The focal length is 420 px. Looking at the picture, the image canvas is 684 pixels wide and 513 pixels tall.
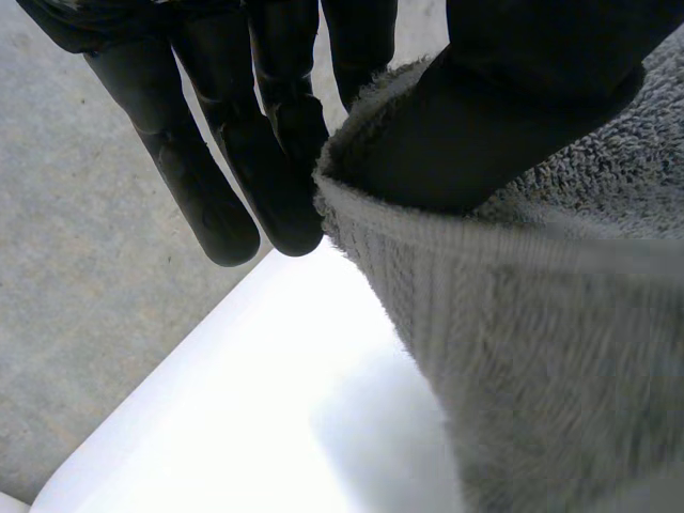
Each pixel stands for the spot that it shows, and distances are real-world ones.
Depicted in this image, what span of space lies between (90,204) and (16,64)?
17.8 cm

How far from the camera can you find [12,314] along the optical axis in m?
0.531

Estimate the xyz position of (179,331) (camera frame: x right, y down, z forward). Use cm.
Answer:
(-24.6, 10.8, 62.7)

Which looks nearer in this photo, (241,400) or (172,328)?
(241,400)

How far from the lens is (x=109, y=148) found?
555 millimetres

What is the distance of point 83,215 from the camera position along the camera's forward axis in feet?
1.810

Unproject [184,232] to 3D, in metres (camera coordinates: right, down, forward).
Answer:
(-0.232, -0.040, 0.613)

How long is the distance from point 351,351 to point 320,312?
9.0 cm

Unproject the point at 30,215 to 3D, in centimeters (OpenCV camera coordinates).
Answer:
(-39.5, -5.7, 52.5)

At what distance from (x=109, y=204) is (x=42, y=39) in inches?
8.24

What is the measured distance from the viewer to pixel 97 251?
22.23 inches

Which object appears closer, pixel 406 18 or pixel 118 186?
pixel 118 186

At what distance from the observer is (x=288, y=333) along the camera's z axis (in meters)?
0.470

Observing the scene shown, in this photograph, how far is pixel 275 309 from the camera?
20.83 inches

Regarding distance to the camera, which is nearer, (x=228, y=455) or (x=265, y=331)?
(x=228, y=455)

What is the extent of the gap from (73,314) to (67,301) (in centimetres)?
1.9

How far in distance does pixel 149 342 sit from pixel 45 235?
7.76 inches

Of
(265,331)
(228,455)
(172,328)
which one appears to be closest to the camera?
(228,455)

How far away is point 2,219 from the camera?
1.684 feet

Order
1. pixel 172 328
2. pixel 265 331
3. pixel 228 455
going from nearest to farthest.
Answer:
pixel 228 455, pixel 265 331, pixel 172 328

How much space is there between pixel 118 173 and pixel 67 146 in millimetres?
64

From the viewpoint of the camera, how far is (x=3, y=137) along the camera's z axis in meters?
0.503

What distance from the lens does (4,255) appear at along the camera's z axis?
519 millimetres
